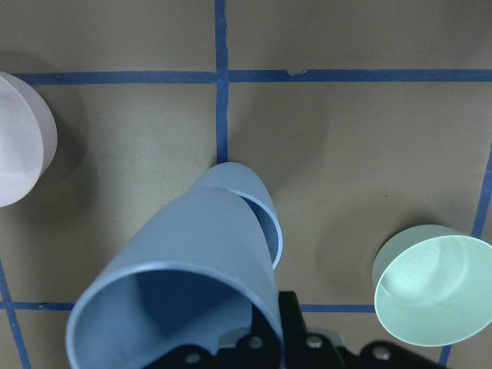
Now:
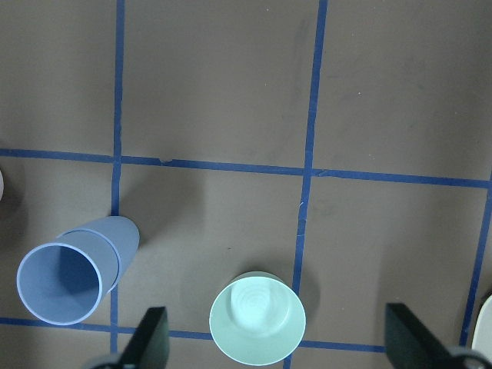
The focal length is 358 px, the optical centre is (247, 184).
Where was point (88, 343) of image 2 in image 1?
hidden
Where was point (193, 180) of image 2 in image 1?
[337, 100]
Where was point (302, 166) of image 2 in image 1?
out of view
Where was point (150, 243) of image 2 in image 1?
[274, 196]
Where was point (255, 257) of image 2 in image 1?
[422, 205]
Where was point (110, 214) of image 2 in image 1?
[215, 160]
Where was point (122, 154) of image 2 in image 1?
[230, 67]
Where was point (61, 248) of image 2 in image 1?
hidden
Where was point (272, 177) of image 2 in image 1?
[459, 87]
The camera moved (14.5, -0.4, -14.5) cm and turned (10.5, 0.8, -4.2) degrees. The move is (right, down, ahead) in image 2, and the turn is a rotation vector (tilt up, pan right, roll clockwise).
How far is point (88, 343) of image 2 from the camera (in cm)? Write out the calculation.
In image 1: hidden, so can't triangulate
Estimated depth ≈ 50.0 cm
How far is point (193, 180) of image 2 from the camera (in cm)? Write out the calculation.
In image 1: (337, 100)
Lens distortion: small
Without the rotation = (337, 100) rotated by (-10.5, -0.8, 4.2) degrees = (333, 174)
Shift in x = 333 - 193 = 140 px
Pixels from centre = 333 - 247 = 86 px
Depth = (focal length * move right - pixels from centre * move ahead) / shift = (358 * 14.5 - 86 * (-14.5)) / 140 = (5191 - (-1247)) / 140 = 6438 / 140 = 46.0 cm
